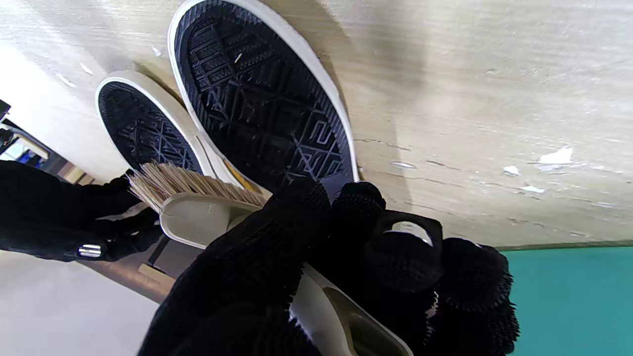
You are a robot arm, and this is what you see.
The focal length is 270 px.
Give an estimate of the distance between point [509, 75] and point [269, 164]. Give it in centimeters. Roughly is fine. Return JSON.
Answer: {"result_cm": 14}
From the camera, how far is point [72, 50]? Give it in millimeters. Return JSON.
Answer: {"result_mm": 280}
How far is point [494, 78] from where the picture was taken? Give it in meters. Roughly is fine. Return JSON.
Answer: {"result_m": 0.14}
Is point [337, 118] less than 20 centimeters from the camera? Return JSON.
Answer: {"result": true}
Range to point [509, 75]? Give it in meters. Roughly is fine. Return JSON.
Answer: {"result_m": 0.13}
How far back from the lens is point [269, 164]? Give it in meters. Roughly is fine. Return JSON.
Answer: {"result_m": 0.18}
